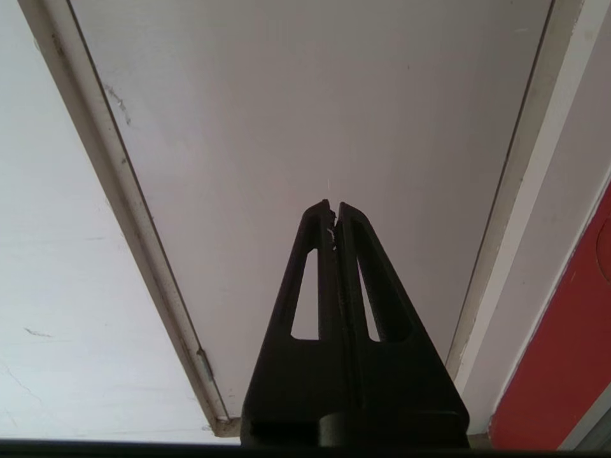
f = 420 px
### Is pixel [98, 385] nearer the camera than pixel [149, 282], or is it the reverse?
pixel [149, 282]

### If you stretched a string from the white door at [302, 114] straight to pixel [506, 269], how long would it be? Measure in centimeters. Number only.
41.5

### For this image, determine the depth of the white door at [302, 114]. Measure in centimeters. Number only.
51.4

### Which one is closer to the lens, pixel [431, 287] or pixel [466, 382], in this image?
pixel [431, 287]

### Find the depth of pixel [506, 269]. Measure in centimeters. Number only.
66.6

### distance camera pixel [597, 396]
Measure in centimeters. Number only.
60.6

